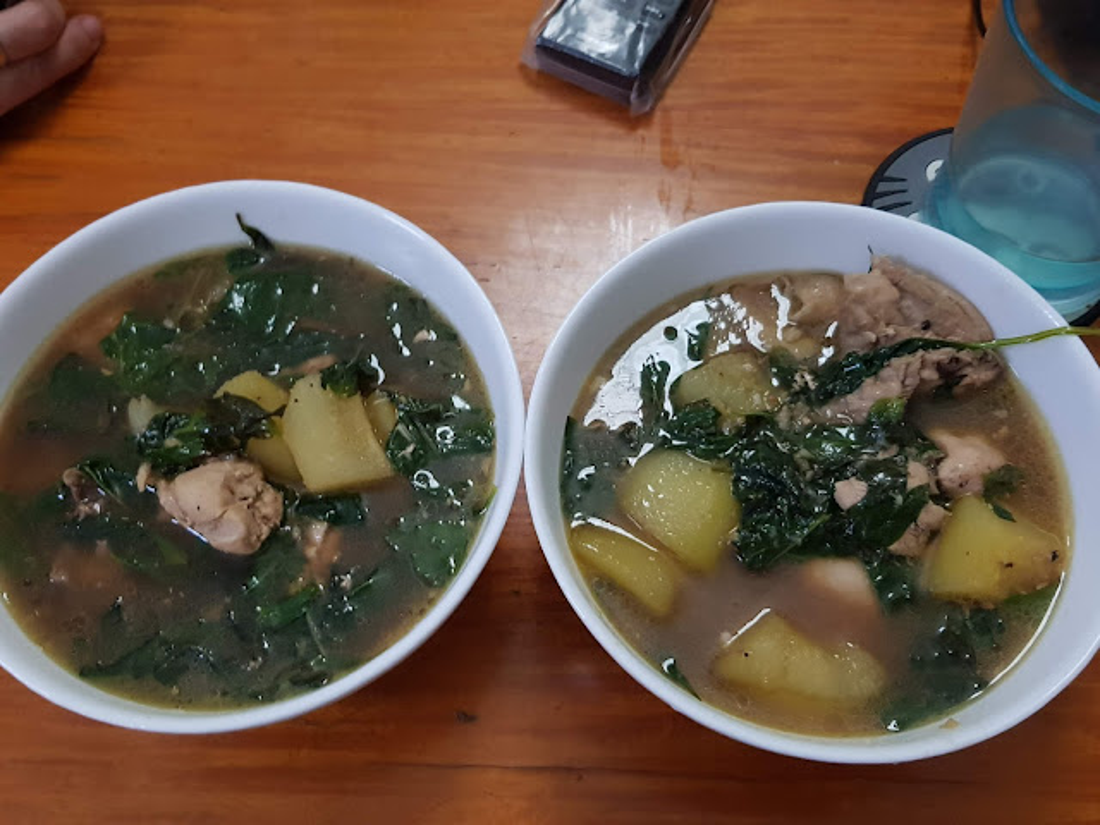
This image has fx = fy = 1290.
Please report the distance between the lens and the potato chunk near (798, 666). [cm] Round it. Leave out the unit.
35
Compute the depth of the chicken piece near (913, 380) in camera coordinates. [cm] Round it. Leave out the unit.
38
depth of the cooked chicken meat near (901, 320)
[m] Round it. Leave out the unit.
0.38
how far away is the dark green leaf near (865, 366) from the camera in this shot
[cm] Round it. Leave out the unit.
38
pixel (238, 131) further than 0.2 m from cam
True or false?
True.
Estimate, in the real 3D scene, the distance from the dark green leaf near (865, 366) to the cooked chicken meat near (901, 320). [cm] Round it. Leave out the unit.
2
